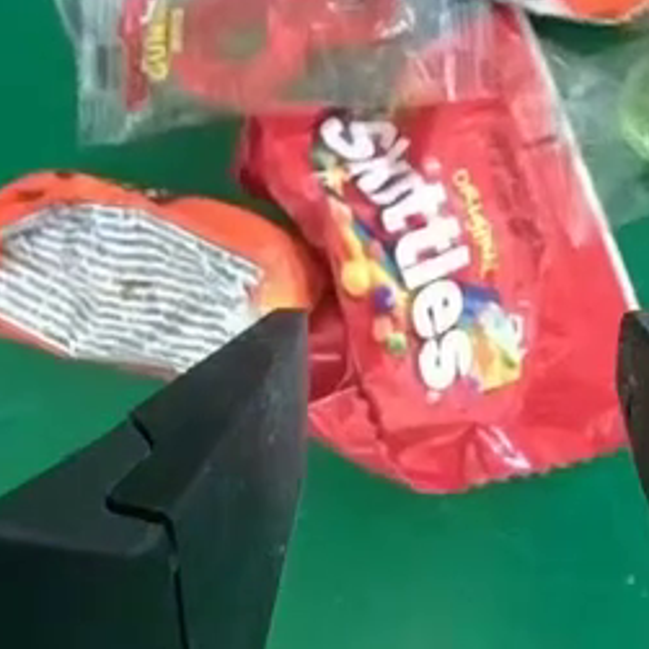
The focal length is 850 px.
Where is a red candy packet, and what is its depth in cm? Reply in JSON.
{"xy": [438, 195], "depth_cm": 14.8}
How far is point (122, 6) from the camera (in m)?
0.17
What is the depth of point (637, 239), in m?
0.16
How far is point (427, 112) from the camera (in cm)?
15.2
